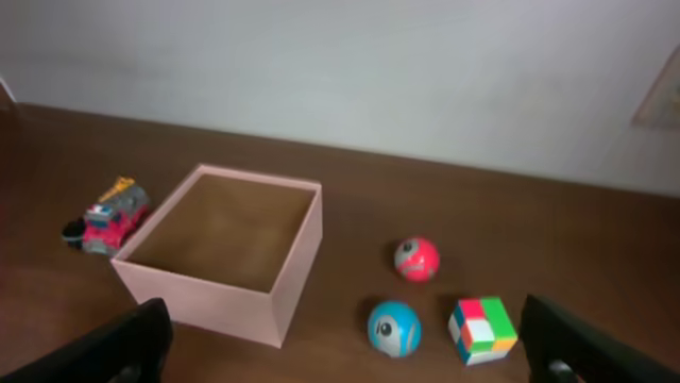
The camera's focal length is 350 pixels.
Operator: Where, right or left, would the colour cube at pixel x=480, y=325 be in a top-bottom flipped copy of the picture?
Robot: Right
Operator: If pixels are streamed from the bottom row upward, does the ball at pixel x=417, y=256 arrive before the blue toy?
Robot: No
